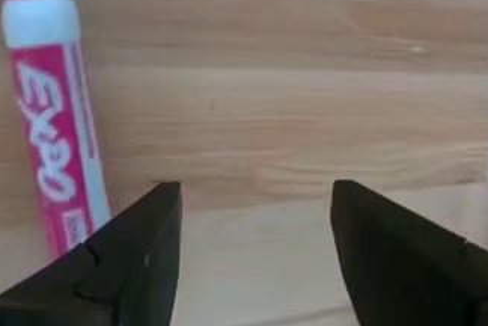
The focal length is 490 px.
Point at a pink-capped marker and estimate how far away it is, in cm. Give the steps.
Position in the image: (41, 20)
Edges: (19, 111), (88, 98)
Size in the image = √((88 − 19)² + (111 − 98)²) = 70 px
True size ≈ 1.6 cm
Distance = focal length × true size ÷ size in the image = 490 × 1.6 ÷ 70 = 11.2 cm
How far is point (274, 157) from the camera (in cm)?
15.8
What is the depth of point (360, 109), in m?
0.167
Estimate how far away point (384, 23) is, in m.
0.163
